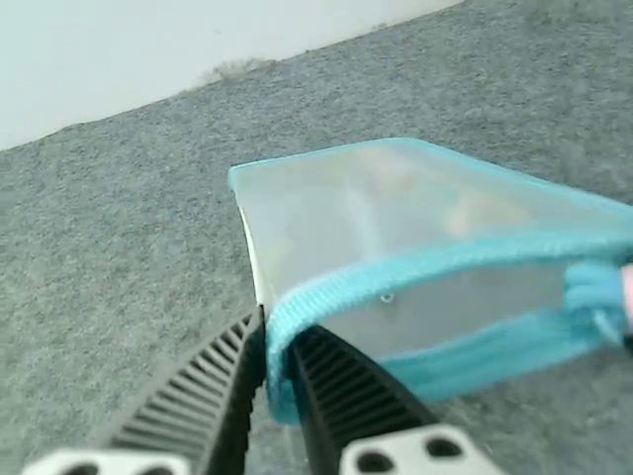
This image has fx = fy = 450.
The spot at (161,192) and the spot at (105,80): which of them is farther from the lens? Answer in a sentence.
The spot at (105,80) is the farther one.
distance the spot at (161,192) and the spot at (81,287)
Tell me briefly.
Around 8.5 cm, point to point.
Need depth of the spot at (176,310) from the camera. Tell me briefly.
24.9 cm, roughly.
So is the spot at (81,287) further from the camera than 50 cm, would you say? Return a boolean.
False
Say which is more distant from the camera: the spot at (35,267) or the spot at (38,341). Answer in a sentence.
It's the spot at (35,267).
